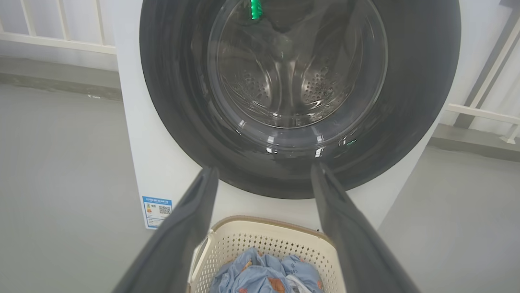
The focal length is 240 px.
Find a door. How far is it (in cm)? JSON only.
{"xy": [180, 80], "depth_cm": 38.0}
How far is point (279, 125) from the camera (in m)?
0.478
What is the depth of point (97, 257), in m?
0.528
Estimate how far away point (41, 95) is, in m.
1.133
